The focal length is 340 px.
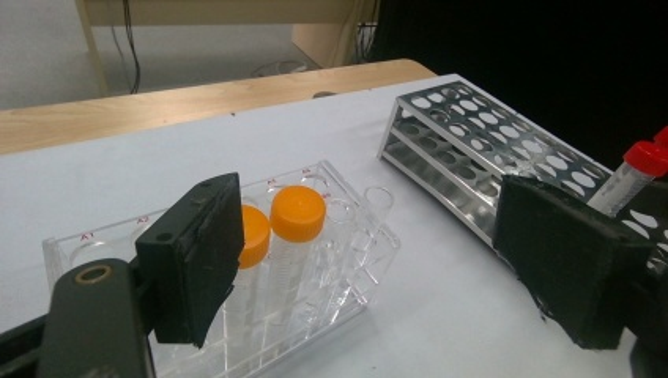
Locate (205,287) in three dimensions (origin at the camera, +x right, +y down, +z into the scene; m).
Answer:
(-0.027, 0.021, 0.071)

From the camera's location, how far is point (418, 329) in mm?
234

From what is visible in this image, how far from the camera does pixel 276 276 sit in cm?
15.5

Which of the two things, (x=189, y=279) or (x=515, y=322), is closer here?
(x=189, y=279)

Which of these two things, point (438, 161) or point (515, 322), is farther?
point (438, 161)

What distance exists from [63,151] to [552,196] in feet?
1.153

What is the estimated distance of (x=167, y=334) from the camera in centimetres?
6.7

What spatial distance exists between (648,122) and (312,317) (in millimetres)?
1004

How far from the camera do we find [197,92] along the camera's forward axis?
1.403 ft

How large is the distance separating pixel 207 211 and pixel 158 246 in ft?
0.048

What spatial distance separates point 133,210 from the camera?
10.24 inches

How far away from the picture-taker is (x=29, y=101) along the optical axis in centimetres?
138.0

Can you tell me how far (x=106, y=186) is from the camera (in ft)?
0.889

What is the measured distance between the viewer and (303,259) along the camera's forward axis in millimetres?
152

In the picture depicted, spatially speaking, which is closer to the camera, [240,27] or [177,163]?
[177,163]

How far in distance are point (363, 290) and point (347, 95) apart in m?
0.285

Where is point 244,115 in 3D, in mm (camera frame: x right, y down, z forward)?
(-98, -81, 375)
